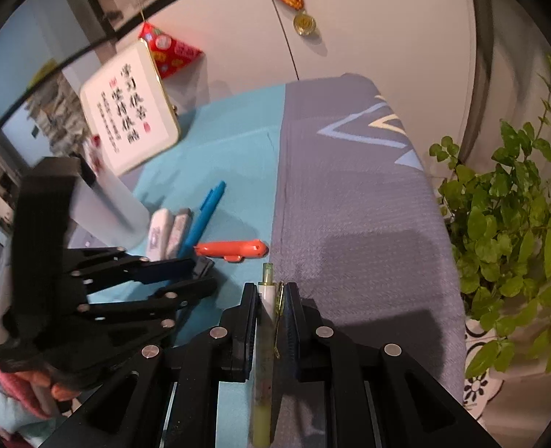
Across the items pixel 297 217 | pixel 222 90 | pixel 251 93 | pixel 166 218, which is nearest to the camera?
pixel 297 217

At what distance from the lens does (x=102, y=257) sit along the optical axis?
0.452 ft

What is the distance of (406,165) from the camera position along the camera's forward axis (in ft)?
0.645

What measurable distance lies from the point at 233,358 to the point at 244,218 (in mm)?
158

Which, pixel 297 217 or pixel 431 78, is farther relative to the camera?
pixel 431 78

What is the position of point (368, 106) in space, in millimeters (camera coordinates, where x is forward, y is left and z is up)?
(272, -134, 169)

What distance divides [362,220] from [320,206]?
0.040 meters

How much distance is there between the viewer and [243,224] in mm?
211

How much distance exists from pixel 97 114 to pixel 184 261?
406 millimetres

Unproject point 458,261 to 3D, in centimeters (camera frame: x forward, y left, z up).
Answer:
(30.3, -33.5, -6.4)

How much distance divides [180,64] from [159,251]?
1.843 ft

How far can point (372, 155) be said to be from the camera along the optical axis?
0.217m

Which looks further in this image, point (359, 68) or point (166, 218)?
point (359, 68)

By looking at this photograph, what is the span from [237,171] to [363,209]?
0.498ft

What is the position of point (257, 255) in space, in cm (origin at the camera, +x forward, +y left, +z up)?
(18.1, 1.5, -2.5)

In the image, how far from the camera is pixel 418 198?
0.173 meters

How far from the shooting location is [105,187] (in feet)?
0.623

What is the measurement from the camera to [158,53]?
1.282 feet

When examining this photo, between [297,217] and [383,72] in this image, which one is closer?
[297,217]

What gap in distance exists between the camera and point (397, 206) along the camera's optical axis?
17.5cm

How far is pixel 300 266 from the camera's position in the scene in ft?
0.558

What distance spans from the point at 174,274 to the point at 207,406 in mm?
151

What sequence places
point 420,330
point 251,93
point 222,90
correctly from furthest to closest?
point 222,90
point 251,93
point 420,330
